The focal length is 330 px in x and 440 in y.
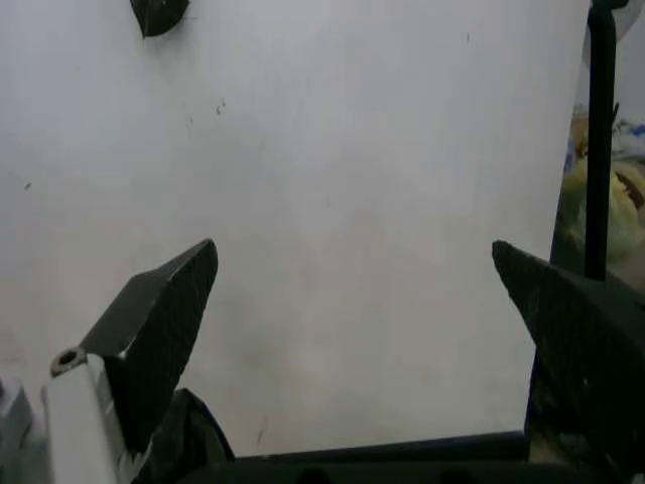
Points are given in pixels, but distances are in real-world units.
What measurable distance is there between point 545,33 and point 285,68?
328mm

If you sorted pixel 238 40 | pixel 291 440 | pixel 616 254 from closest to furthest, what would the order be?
pixel 238 40, pixel 291 440, pixel 616 254

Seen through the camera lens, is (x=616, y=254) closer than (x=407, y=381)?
No

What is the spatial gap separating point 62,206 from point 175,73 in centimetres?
22.4

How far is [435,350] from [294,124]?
0.346m

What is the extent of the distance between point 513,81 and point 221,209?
1.344ft

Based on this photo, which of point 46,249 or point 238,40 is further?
point 46,249

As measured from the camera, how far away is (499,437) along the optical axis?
579 mm

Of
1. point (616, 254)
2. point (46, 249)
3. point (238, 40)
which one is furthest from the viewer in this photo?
point (616, 254)

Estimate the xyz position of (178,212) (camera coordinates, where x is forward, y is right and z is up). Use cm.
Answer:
(46.0, -19.8, 3.5)

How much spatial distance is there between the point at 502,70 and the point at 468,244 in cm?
18.0

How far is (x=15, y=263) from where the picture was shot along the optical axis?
0.481 m

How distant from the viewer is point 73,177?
446mm

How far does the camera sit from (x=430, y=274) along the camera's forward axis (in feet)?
1.611

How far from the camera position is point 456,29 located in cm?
40.0

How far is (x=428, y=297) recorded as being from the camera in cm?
50.2

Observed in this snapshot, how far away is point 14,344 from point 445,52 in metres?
0.724

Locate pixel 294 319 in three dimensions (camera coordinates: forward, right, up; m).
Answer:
(0.509, -0.038, -0.086)

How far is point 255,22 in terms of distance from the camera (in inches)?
15.55

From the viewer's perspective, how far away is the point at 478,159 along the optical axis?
0.445 m

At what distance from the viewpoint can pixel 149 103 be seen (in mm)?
420

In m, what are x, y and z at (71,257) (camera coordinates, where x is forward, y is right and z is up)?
(0.479, -0.368, -0.014)

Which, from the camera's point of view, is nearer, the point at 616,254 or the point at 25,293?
the point at 25,293
